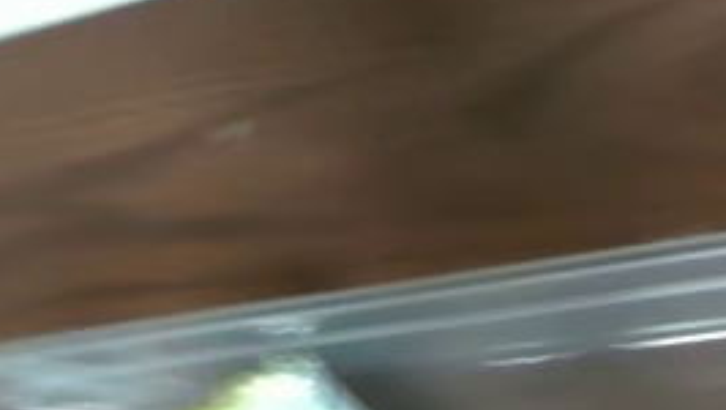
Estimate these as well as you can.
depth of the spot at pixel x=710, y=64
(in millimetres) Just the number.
352
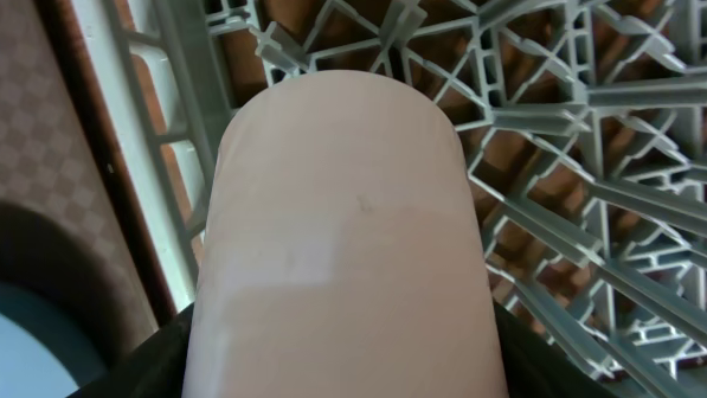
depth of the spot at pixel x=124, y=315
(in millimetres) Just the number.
260
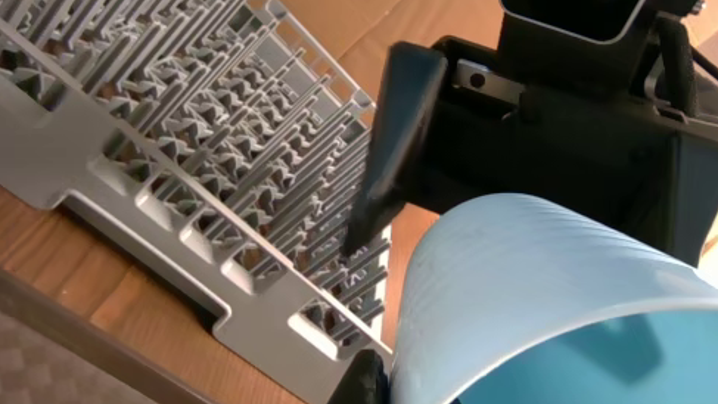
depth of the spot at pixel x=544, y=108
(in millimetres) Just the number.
164
